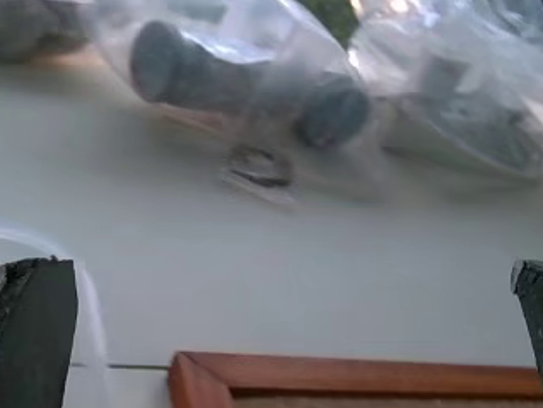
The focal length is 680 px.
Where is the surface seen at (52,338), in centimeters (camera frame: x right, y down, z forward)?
(-3.0, 1.8, 8.8)

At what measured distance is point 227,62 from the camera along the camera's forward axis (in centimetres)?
37.6

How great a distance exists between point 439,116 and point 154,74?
0.207 meters

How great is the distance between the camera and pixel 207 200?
0.366 meters

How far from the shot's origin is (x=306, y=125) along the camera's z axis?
16.55 inches

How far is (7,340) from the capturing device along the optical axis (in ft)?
0.231

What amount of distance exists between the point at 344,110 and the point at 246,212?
0.320 ft

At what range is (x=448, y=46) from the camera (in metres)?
0.458

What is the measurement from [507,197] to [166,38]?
298 millimetres

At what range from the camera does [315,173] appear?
0.431 m

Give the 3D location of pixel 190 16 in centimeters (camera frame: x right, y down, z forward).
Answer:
(-4.6, -10.6, 37.9)

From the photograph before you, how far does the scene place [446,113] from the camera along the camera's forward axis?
47.0 cm

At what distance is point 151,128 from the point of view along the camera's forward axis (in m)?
0.403

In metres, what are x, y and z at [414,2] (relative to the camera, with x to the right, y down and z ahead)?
(0.096, -0.137, 0.470)

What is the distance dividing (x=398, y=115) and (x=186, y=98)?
154 millimetres

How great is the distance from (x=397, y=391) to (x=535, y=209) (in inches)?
11.14

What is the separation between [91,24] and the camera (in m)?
0.367

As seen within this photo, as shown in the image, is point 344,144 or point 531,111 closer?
point 344,144

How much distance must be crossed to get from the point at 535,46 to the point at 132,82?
0.976ft
